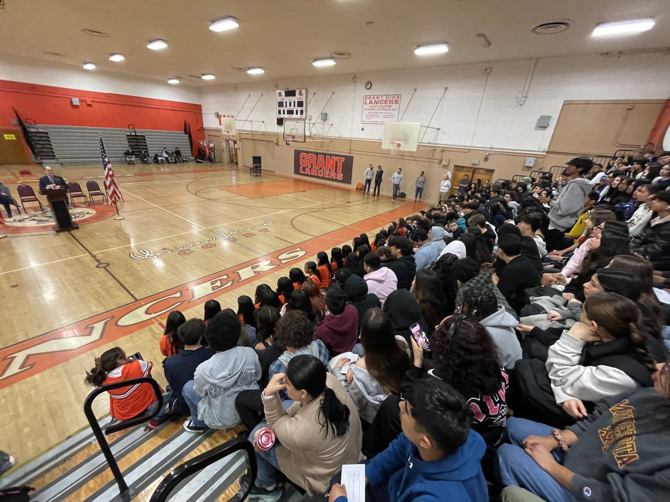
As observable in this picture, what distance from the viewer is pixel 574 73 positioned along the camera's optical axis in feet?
28.3

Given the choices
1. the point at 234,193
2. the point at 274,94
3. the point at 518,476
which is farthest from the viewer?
the point at 274,94

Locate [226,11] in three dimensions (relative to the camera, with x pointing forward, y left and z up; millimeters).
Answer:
(6688, 2681, 5919)

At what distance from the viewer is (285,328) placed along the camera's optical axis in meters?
2.03

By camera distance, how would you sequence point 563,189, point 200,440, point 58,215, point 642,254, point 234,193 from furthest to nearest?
1. point 234,193
2. point 58,215
3. point 563,189
4. point 642,254
5. point 200,440

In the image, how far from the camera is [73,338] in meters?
3.69

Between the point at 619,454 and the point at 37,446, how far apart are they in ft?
13.4

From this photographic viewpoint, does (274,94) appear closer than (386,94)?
No

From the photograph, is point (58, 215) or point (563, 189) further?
point (58, 215)

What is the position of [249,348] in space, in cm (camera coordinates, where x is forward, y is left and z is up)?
(213, 67, -77)

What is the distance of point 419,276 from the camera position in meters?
2.43

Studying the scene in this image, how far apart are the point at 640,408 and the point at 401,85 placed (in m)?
13.8

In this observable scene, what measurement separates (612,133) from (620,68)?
1.78 m

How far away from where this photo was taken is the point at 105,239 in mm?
6848

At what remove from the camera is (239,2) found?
6160mm

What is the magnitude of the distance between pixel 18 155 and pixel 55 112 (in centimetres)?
306

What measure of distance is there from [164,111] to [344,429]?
2447cm

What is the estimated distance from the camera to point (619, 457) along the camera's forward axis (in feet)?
3.20

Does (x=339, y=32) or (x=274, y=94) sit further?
(x=274, y=94)

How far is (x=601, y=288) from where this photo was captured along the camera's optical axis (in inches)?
68.8

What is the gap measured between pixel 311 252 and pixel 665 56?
10892 millimetres

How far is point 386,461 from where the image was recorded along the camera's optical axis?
1.30 metres

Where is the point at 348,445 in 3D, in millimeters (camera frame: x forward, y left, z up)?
(1436, -70, -1034)
